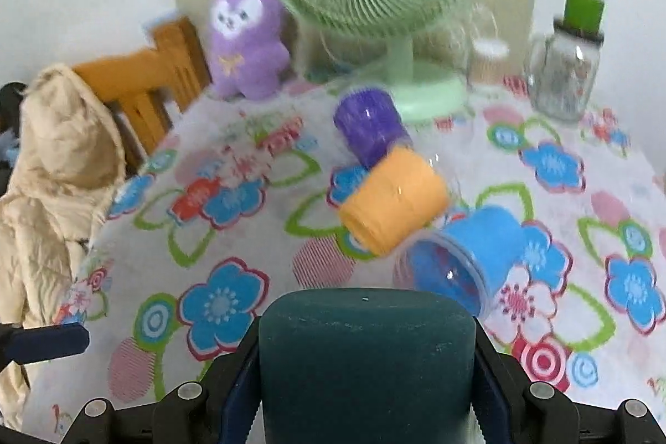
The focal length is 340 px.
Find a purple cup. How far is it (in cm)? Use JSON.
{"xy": [367, 118], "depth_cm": 32.7}
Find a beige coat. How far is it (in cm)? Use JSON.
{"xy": [87, 153], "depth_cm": 50.0}
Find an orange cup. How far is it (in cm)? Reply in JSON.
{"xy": [403, 193], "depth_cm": 25.6}
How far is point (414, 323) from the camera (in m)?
0.082
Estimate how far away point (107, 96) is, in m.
0.541
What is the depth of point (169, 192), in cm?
36.5
